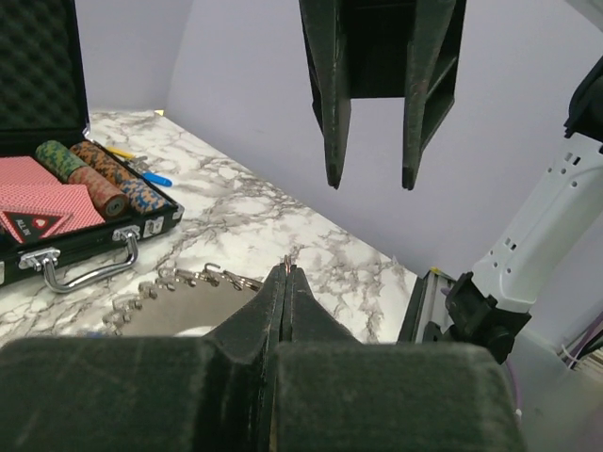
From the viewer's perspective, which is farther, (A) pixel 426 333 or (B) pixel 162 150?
(B) pixel 162 150

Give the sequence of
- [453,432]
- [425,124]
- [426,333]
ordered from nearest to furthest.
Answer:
1. [453,432]
2. [425,124]
3. [426,333]

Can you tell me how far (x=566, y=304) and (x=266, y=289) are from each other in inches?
31.02

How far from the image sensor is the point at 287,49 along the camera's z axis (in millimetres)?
757

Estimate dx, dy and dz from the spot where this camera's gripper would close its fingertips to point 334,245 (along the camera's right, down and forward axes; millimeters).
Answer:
(65, 9, 549)

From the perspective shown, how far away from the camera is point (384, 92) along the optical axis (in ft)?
0.697

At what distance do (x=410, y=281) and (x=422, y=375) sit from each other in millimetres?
708

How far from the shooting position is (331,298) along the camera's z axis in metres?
0.551

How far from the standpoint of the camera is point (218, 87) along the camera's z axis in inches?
33.19

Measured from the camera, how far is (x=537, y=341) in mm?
716

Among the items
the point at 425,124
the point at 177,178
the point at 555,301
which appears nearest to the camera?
the point at 425,124

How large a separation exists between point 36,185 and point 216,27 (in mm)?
558

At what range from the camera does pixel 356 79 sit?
21.0 cm

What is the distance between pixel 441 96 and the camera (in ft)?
0.645

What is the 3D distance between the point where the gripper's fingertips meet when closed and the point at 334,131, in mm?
67

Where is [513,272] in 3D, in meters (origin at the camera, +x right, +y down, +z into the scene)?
(0.230, 0.046, 0.404)

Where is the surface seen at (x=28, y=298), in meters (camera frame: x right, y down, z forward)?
(-0.257, 0.064, 0.341)

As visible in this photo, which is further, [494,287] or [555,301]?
[555,301]

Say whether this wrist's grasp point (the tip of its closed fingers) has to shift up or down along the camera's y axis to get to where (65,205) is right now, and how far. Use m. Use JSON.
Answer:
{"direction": "up", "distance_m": 0.047}

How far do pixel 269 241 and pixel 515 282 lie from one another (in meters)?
0.356

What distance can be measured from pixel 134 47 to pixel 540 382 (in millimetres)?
974

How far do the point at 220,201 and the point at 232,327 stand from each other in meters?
0.579

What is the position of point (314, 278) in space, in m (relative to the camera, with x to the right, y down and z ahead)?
(0.016, 0.074, 0.576)

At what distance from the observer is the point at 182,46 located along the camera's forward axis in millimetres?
846

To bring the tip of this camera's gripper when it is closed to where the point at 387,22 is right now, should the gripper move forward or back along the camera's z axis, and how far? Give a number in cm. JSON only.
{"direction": "forward", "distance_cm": 3.6}

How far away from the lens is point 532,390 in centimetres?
56.9

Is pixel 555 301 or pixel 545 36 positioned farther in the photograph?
pixel 555 301
